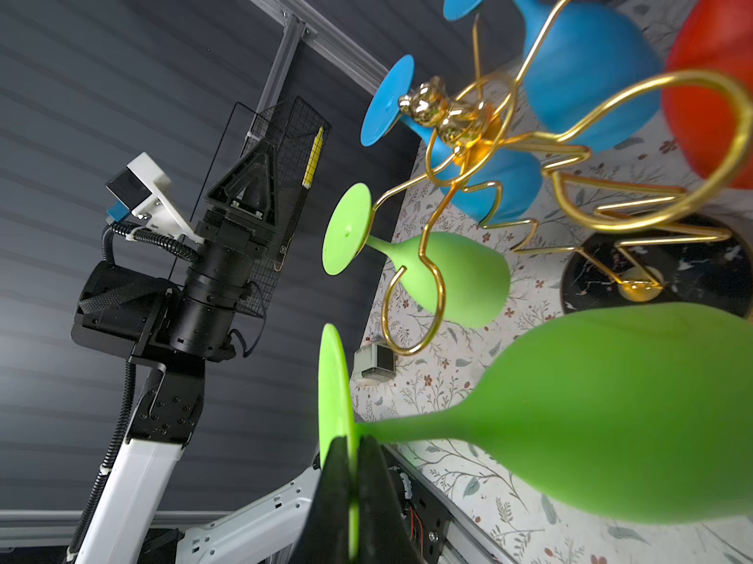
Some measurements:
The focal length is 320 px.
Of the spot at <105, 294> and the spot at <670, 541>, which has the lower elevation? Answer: The spot at <670, 541>.
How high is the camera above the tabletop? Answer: ~0.410 m.
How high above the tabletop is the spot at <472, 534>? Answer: ~0.000 m.
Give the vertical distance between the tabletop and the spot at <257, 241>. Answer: ~0.360 m.
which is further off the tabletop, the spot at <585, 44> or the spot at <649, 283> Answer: The spot at <585, 44>.
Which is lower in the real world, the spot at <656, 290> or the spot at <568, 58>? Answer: The spot at <656, 290>.
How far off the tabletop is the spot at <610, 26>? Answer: ~0.214 m.
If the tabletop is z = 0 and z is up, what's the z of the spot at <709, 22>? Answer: ~0.238 m.
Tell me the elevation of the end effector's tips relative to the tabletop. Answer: ~0.351 m.
